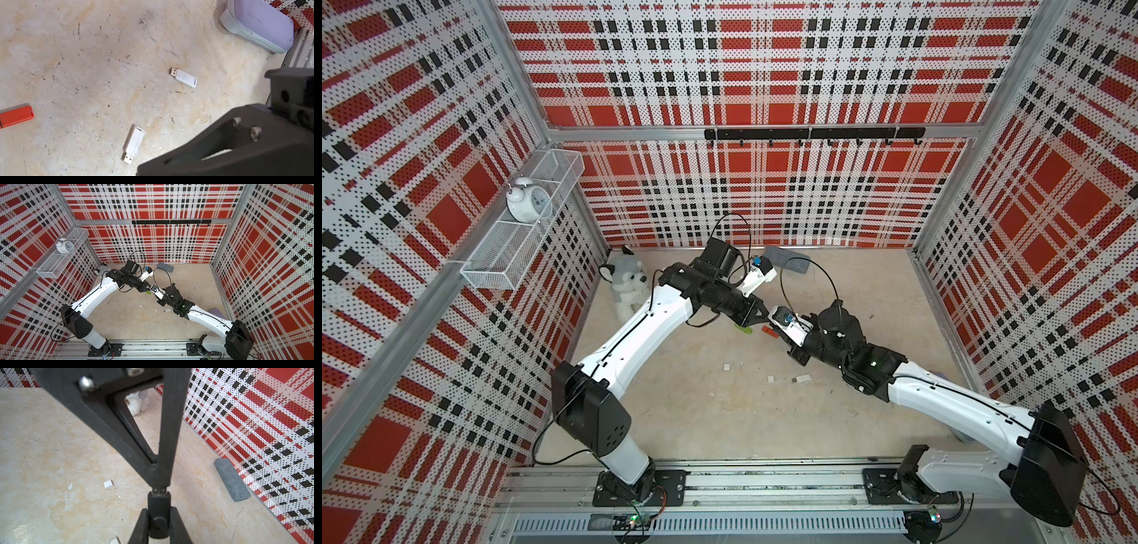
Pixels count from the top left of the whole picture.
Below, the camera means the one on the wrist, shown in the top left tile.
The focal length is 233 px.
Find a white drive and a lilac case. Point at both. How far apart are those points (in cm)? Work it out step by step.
White drive: at (183, 78), depth ≈ 41.2 cm
Lilac case: at (257, 20), depth ≈ 46.6 cm
Offset across the image ≈ 19.7 cm
Depth offset = 46.6 - 41.2 = 5.4 cm
Total distance = sqrt(offset across the image^2 + depth offset^2) = sqrt(19.7^2 + 5.4^2) = 20.4 cm
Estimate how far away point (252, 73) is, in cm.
49.6
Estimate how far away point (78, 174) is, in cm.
32.0
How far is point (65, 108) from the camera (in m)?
0.33
